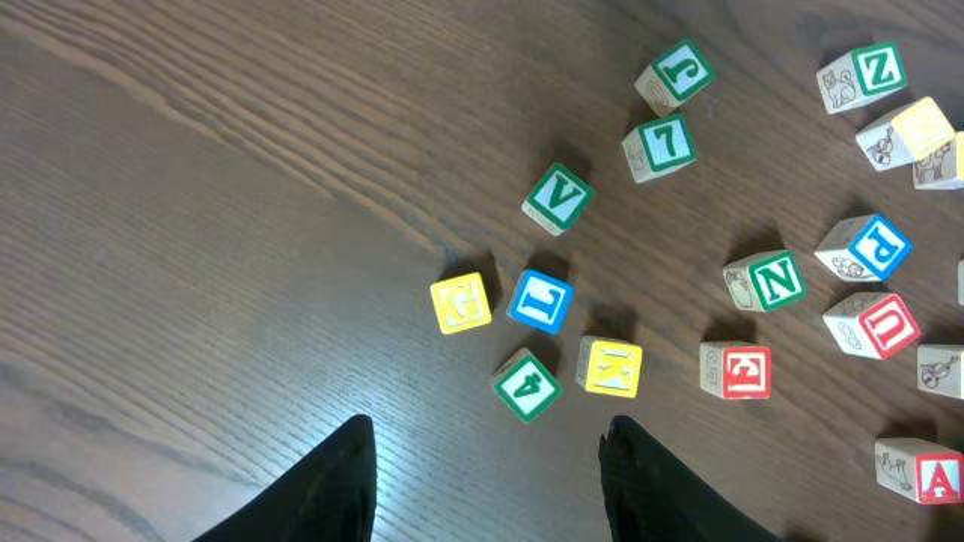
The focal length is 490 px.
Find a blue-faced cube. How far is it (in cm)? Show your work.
Position in the image: (544, 294)
Opposite edges: (514, 291), (566, 311)
Span in the image = √((566 - 514)² + (311 - 291)²) = 56 px
Real span ≈ 3.2 cm
Distance = focal length × real span / span in the image = 490 × 3.2 / 56 = 28.0 cm
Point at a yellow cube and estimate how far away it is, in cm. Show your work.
Position in the image: (463, 313)
Opposite edges: (435, 310), (485, 297)
Span in the image = √((485 - 435)² + (310 - 297)²) = 52 px
Real span ≈ 3.0 cm
Distance = focal length × real span / span in the image = 490 × 3.0 / 52 = 28.3 cm
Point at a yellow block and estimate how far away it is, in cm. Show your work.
Position in the image: (922, 127)
Opposite edges: (909, 107), (937, 148)
Span in the image = √((937 - 909)² + (148 - 107)²) = 50 px
Real span ≈ 3.0 cm
Distance = focal length × real span / span in the image = 490 × 3.0 / 50 = 29.4 cm
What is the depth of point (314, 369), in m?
0.309
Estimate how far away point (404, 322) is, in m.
0.312
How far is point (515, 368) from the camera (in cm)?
28.4
